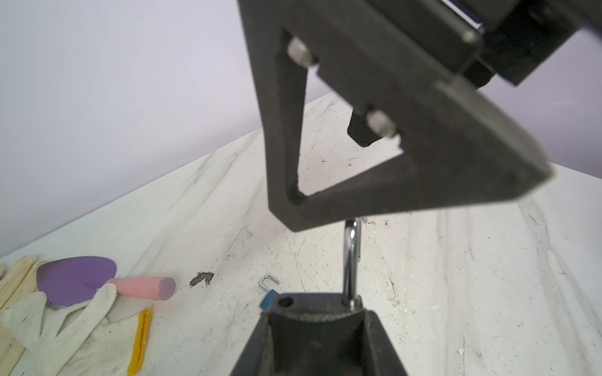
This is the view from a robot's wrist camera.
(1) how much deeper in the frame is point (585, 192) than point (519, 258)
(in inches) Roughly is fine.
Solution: About 3 inches.
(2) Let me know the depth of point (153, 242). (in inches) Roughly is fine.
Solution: About 17 inches.
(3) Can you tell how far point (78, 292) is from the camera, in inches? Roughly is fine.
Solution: About 15 inches.
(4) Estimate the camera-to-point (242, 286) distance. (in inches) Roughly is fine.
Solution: About 14 inches.
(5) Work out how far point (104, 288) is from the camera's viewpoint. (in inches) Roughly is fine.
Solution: About 14 inches.
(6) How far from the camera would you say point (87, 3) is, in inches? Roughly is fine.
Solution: About 16 inches.
